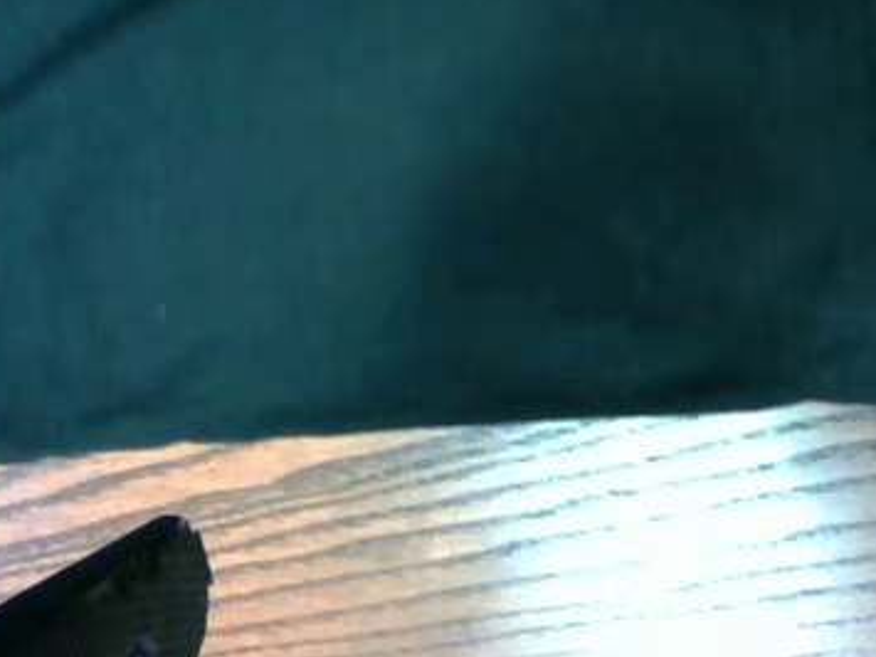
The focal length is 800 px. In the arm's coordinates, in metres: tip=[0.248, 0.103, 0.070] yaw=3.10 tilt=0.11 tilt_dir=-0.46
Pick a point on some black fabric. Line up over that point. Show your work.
Black fabric: pixel (317, 129)
Where the gripper would land: (593, 292)
Gap right in the image ≈ -0.057 m
Gap up in the image ≈ 0.033 m
Image right, in the arm's axes = (cos(yaw), sin(yaw)) = (cos(3.10), sin(3.10)) = (-0.999, 0.042)
Image up, in the arm's axes = (-sin(yaw), cos(yaw)) = (-0.042, -0.999)
Move = gap right · image right + gap up · image up = -0.057 · (-0.999, 0.042) + 0.033 · (-0.042, -0.999) = (0.056, -0.035) m
New position = tip + move = (0.248, 0.103) + (0.056, -0.035) = (0.304, 0.068) m
Length of the move = √(0.056² + (-0.035)²) = 0.066 m
Lined up before moving (within 0.02 m)? 0.066 ≥ 0.02, so no
